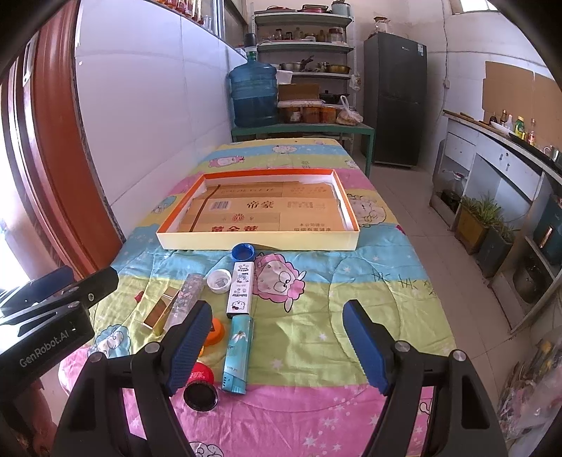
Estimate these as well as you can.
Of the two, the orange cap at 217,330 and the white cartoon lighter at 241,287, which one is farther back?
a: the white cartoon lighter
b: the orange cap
a

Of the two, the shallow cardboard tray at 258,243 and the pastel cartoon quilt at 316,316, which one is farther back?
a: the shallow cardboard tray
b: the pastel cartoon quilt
a

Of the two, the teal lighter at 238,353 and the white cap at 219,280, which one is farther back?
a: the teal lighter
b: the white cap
b

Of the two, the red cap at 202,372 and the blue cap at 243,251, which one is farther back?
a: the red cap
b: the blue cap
b

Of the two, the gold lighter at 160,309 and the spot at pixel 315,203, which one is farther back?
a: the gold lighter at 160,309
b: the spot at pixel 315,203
b

